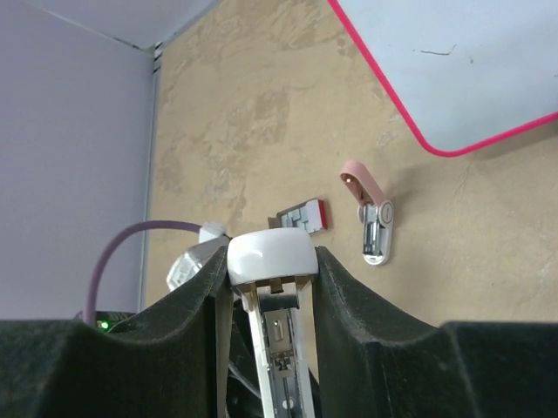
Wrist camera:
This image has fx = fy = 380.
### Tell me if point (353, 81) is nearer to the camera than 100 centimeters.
yes

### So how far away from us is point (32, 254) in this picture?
70.5 centimeters, roughly.

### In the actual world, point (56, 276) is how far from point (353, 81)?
65.8 centimeters

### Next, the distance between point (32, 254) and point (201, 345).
The distance is about 77.0 centimeters.

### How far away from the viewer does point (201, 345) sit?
Approximately 8.1 centimeters.

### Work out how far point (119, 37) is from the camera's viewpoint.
85.4 centimeters, roughly.

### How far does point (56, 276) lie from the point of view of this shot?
72.9 centimeters, roughly.

